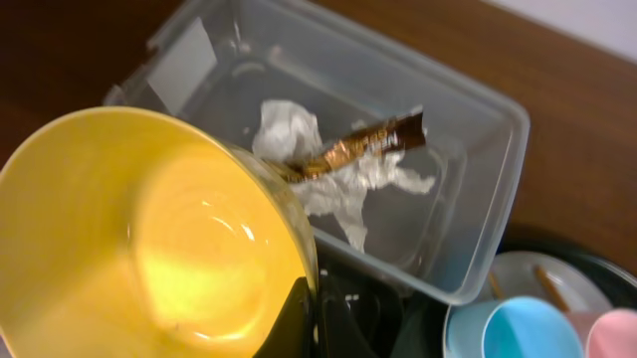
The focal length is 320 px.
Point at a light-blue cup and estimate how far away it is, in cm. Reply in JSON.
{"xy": [516, 327], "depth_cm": 28.0}
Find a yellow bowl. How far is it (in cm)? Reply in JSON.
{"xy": [85, 288], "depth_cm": 13.1}
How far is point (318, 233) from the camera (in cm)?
23.4
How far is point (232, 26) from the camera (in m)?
0.352
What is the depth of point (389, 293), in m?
0.304
